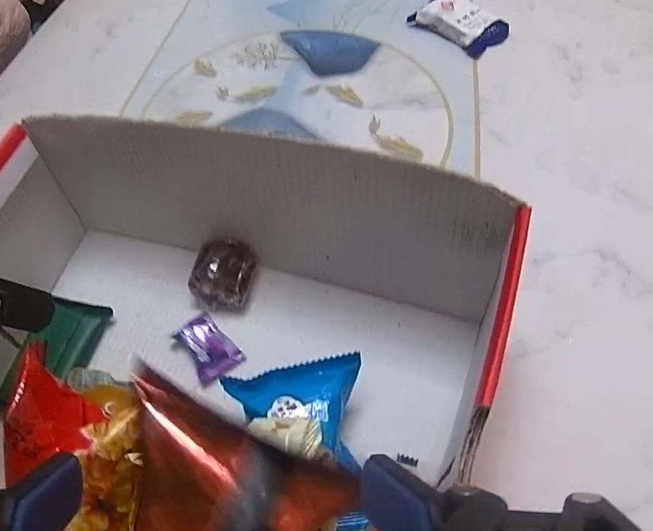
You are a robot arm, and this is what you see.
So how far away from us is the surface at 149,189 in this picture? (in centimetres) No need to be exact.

31 cm.

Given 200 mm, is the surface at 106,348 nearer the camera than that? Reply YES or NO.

NO.

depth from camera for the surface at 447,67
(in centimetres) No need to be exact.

44 cm.

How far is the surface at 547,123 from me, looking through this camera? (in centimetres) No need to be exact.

40 cm.

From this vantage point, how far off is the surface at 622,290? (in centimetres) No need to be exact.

32 cm.

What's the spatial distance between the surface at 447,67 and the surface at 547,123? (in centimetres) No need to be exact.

10 cm.

